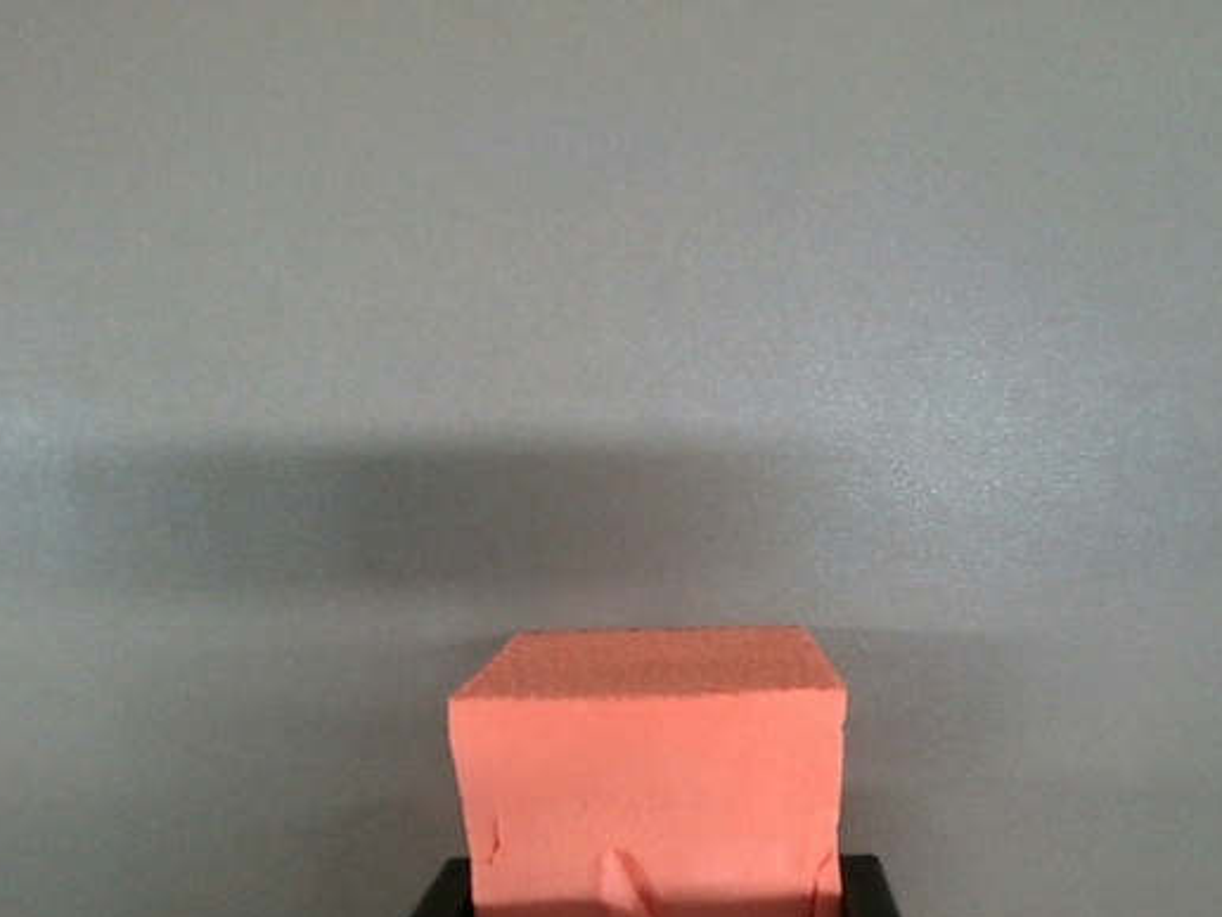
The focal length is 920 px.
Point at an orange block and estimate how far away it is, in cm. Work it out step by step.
Pixel: (650, 776)
Endpoints: (473, 866), (838, 856)
Size in the image = sqrt((838 - 473)^2 + (866 - 856)^2) = 365 px
Real size ≈ 5.5 cm
Depth = focal length * real size / size in the image = 920 * 5.5 / 365 = 13.9 cm
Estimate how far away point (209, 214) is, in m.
0.174
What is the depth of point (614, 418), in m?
0.180
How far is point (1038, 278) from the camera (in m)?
0.180
